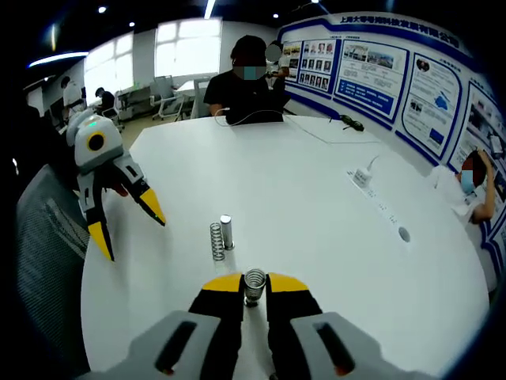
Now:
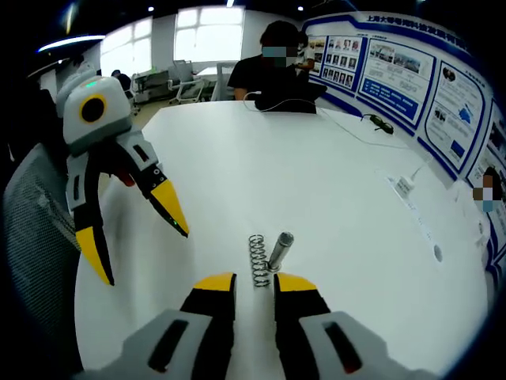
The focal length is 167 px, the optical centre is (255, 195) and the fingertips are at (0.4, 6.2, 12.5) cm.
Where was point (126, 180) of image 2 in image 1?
[121, 192]
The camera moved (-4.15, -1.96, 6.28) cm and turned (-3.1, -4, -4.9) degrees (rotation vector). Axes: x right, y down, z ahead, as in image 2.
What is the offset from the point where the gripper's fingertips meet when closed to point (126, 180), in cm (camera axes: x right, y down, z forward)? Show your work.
Match in image 1: (121, 192)
Lens distortion: too large to triangulate
Depth: about 15.7 cm
Right of the camera: about -15.6 cm
Down from the camera: about -1.8 cm
Offset = (right, down, depth) - fingertips = (-15.6, -1.8, 15.7) - (0.4, 6.2, 12.5) = (-16.0, -8.0, 3.2) cm
If I closed now, would that point be between the fingertips? no
